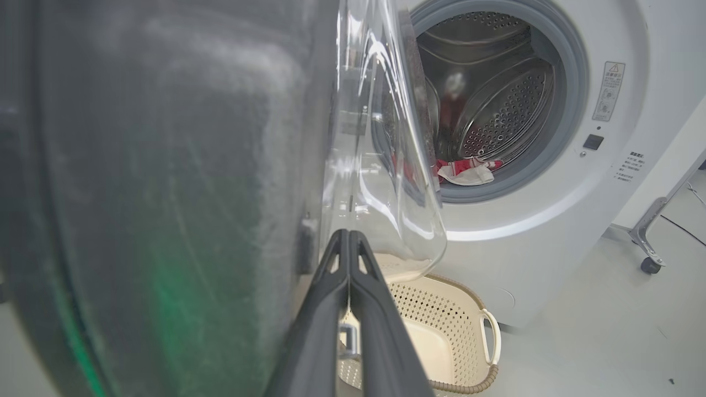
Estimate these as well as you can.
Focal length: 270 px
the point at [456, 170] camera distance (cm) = 54
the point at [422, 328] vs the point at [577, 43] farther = point at [422, 328]
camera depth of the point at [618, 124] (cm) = 39
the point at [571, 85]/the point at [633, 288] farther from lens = point at [633, 288]
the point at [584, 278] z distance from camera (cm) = 86
